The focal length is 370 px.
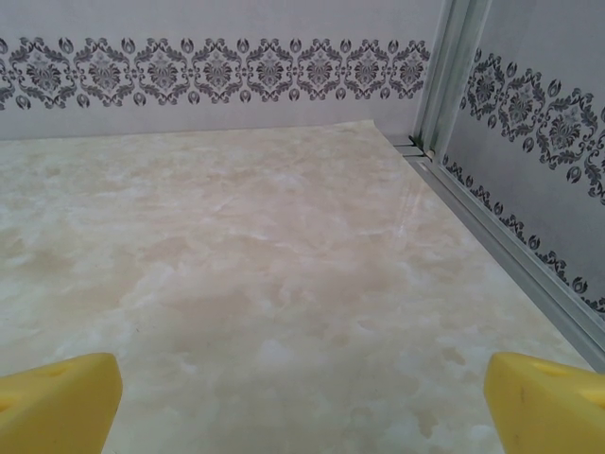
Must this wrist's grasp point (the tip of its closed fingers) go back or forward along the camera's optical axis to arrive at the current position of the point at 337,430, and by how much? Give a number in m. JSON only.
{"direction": "forward", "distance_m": 0.094}

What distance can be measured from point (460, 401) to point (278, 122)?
0.358 meters

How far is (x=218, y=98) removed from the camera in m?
0.427

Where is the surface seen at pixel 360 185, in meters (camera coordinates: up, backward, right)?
(0.045, -0.373, 0.058)

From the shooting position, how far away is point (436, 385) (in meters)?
0.210

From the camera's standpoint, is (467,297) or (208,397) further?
(467,297)

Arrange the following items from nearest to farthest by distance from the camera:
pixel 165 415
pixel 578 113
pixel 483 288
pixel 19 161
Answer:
pixel 165 415 → pixel 483 288 → pixel 578 113 → pixel 19 161

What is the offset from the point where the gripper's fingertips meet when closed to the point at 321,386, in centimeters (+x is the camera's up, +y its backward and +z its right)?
(-5.1, -11.2, 1.0)

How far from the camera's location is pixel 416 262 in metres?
0.291

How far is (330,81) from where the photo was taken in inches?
17.17

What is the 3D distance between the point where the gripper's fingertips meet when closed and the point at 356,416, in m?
0.120

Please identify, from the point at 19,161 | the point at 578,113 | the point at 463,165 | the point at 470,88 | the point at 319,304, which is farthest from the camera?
the point at 463,165

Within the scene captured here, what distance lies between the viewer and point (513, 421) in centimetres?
8.3

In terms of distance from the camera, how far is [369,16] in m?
0.402

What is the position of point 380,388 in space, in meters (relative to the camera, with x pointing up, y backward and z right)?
(-0.088, -0.207, 0.043)

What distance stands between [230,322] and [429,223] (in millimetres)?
198

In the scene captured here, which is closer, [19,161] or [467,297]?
[467,297]

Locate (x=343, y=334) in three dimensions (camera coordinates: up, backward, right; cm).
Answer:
(-6.5, -23.3, 2.6)

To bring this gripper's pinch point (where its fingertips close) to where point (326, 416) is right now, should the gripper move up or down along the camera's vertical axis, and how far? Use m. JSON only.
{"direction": "down", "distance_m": 0.061}

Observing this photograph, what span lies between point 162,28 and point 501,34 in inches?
14.05

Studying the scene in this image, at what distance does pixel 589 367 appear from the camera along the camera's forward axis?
227 millimetres

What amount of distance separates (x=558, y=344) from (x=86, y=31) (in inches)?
18.92

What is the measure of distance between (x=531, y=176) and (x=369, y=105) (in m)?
0.201

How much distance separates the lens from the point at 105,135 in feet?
1.369

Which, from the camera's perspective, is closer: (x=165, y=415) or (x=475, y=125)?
(x=165, y=415)

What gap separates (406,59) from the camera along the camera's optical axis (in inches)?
17.18

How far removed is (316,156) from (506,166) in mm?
217
